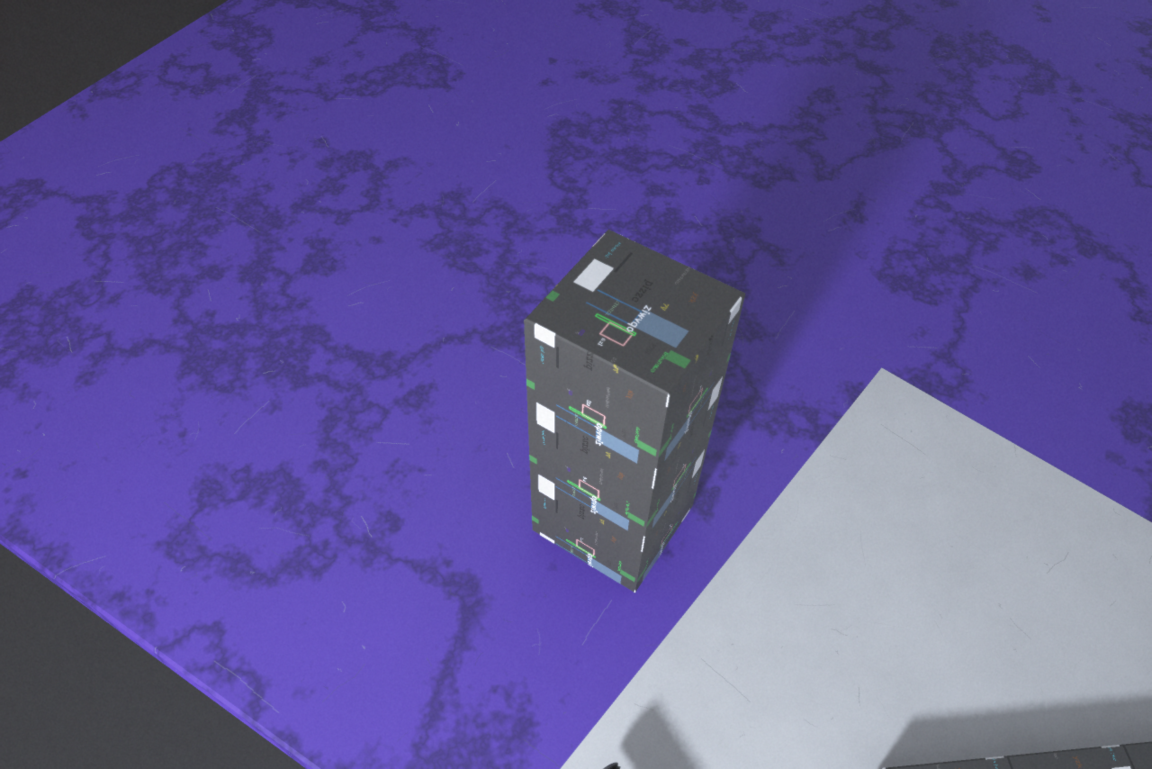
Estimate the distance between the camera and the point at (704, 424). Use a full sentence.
The estimated depth of the point at (704, 424) from the camera is 0.469 m.

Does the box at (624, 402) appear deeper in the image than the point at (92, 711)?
no

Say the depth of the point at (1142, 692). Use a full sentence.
The estimated depth of the point at (1142, 692) from the camera is 0.498 m.

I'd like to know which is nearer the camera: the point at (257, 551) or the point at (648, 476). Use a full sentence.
In the depth comparison of the point at (257, 551) and the point at (648, 476), the closer one is the point at (648, 476).

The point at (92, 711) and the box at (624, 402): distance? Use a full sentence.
A straight line from the point at (92, 711) to the box at (624, 402) would be 1.258 m long.

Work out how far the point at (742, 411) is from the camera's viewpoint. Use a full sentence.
The point at (742, 411) has a depth from the camera of 0.608 m.

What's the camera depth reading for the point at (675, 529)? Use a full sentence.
Seen from the camera, the point at (675, 529) lies at a depth of 0.546 m.

